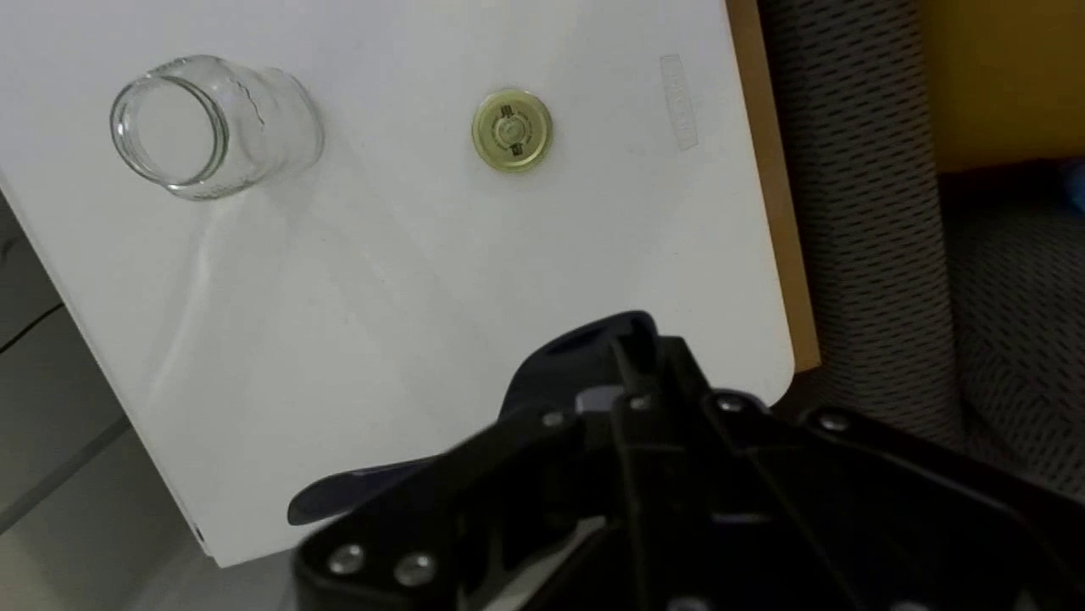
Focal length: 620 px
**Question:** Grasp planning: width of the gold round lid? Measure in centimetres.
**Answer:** 6.6

